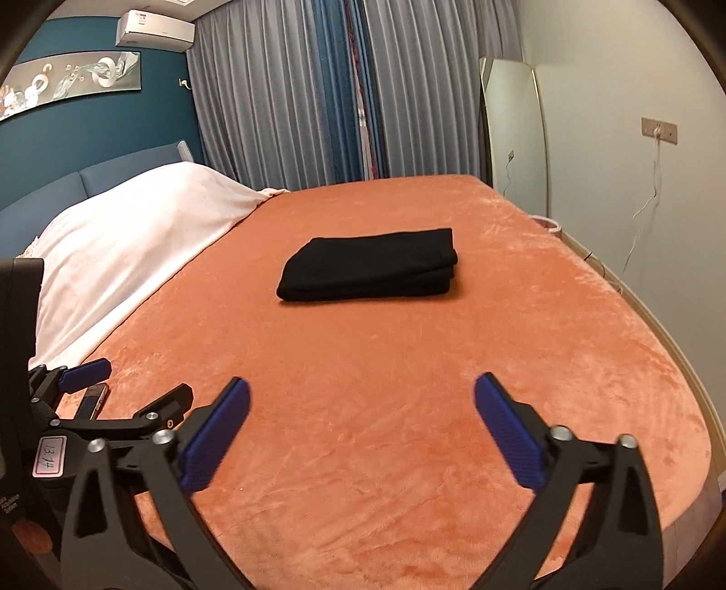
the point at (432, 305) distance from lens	41.7 centimetres.
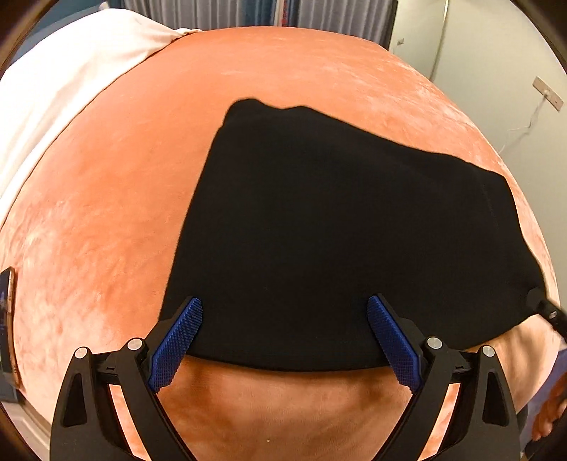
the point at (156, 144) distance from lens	18.7 centimetres.
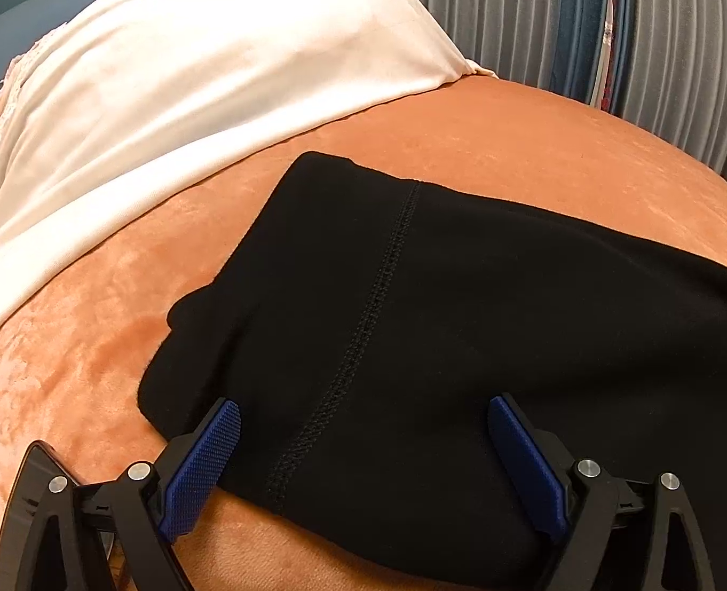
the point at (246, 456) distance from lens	9.8 centimetres.
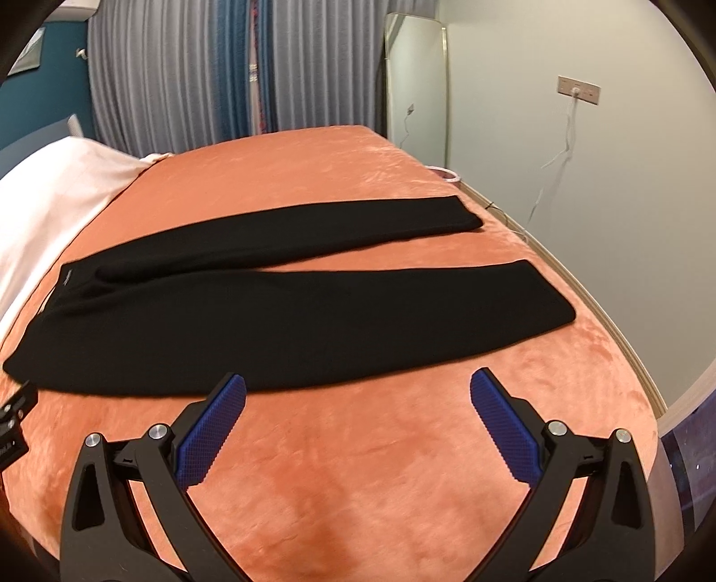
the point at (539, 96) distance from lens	83.5 centimetres.
